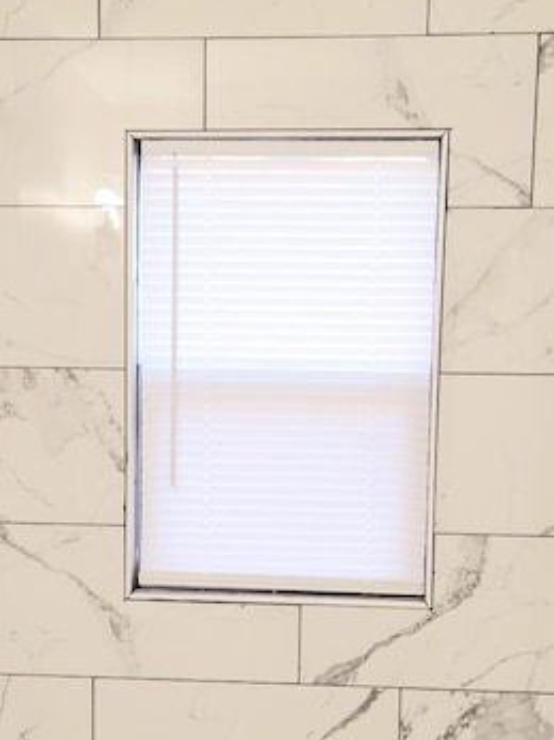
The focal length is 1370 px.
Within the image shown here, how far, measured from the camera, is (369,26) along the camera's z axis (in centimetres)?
267

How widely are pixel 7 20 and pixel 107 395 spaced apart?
741 mm

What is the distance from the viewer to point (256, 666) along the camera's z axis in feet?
8.75

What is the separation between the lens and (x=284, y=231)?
273cm

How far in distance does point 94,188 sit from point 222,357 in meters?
0.41

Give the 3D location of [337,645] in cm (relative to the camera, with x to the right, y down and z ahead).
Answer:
(12, 54, 266)

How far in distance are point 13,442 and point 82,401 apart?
0.16 meters

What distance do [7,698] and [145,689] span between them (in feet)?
0.94

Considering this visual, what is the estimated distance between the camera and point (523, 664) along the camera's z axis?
263 centimetres

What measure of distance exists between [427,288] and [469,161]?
25 cm

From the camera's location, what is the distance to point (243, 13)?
2687 millimetres

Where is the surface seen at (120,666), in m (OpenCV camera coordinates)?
(-0.31, 0.59, 2.69)

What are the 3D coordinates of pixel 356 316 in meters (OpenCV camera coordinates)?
(0.16, -0.10, 2.71)

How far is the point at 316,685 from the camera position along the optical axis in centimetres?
266

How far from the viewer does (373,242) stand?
2.71m

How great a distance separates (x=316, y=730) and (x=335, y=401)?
0.65 meters

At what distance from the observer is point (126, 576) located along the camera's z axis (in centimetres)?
269

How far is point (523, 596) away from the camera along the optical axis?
263 centimetres
